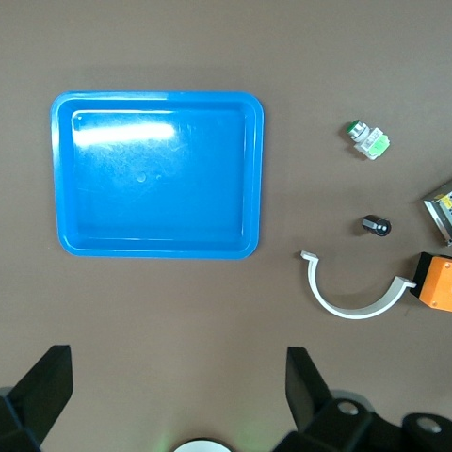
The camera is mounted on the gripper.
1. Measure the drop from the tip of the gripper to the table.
about 464 millimetres
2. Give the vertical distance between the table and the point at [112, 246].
about 17 millimetres
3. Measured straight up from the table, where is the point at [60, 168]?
about 29 millimetres
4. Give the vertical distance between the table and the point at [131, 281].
about 0 millimetres
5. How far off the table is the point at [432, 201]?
about 25 millimetres
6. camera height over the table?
about 612 millimetres
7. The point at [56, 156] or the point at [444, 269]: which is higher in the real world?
the point at [444, 269]
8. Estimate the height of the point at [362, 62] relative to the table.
about 0 millimetres
